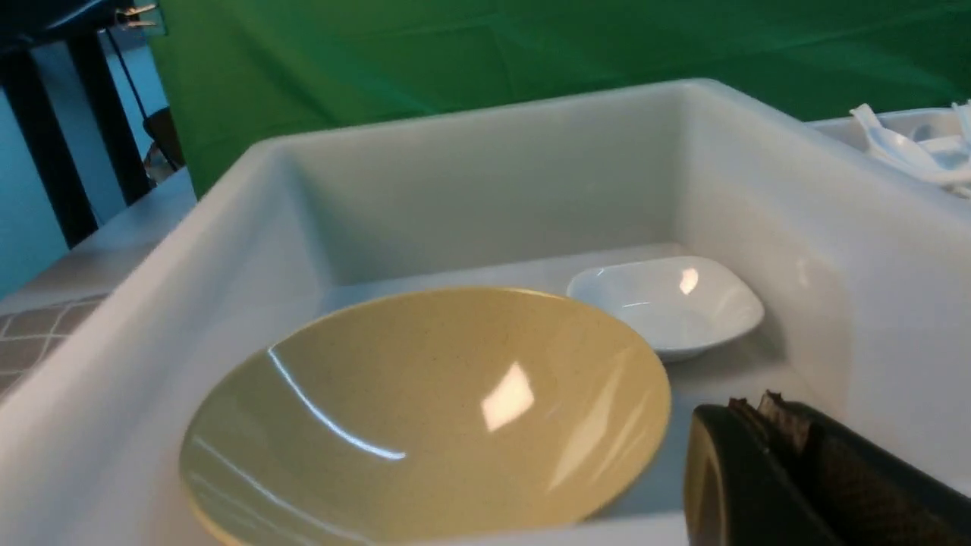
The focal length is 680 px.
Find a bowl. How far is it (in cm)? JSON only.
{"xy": [453, 414], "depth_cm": 41.7}
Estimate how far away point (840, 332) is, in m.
0.410
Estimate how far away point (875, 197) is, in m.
0.378
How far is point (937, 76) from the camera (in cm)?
62.9
